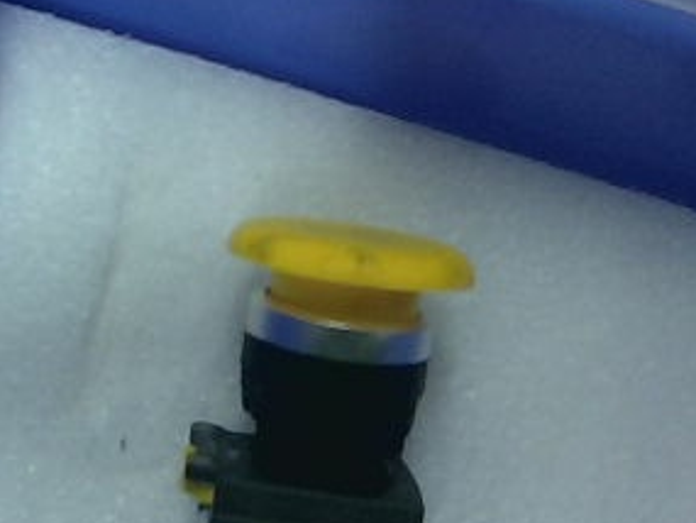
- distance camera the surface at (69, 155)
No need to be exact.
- About 19cm
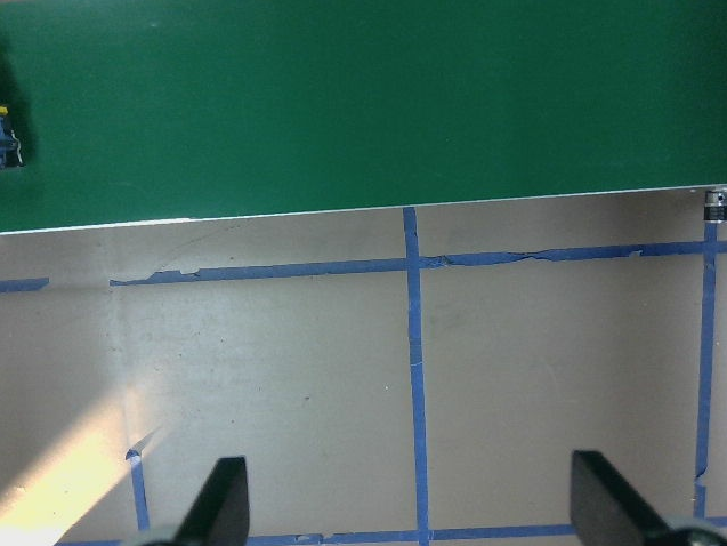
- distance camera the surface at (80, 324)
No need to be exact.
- About 45cm
